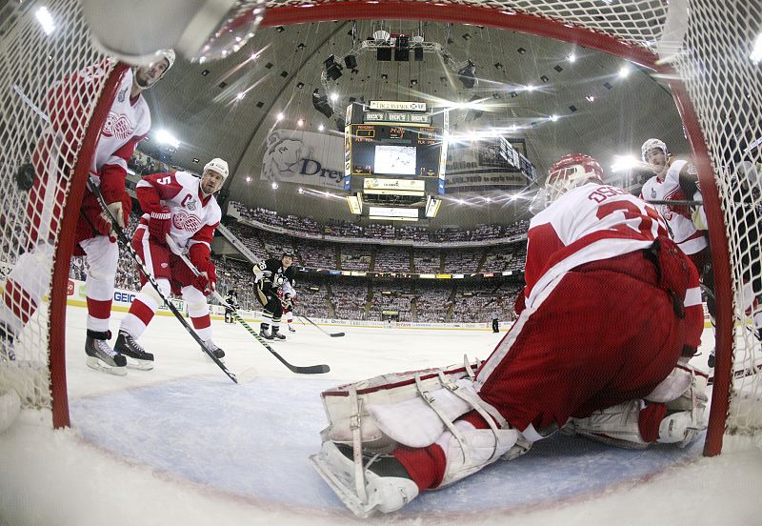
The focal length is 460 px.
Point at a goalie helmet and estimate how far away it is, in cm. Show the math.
Position in the image: (571, 174)
Edges: (545, 189), (597, 161)
Apparent size = √((597 - 545)² + (189 - 161)²) = 59 px
True size ≈ 24.6 cm
Depth = focal length × true size / apparent size = 460 × 24.6 / 59 = 191.8 cm
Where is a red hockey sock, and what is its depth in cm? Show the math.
Position in the image: (423, 464)
Edges: (397, 448), (442, 476)
Apparent size = √((442 - 397)² + (476 - 448)²) = 53 px
True size ≈ 15.1 cm
Depth = focal length × true size / apparent size = 460 × 15.1 / 53 = 131.1 cm
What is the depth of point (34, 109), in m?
1.516
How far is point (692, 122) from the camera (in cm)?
149.8
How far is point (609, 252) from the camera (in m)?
1.454
